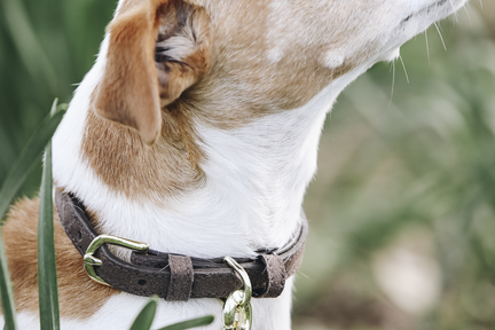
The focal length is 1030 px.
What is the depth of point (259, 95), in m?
0.472
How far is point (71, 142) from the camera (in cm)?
48.6
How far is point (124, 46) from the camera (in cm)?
42.8
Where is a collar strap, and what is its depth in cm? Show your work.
Location: (173, 267)
Edge pixels: (70, 240), (292, 274)
Span in pixels = √((292 - 70)² + (274 - 240)²) = 225 px
Physical span ≈ 9.9 cm
Distance from the camera = focal length × physical span / span in pixels = 1030 × 9.9 / 225 = 45.3 cm
